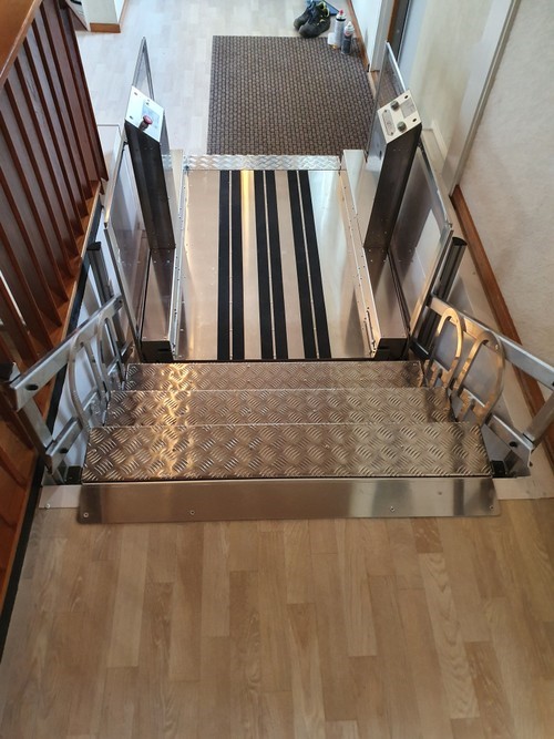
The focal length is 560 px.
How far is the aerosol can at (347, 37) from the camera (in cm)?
595.7
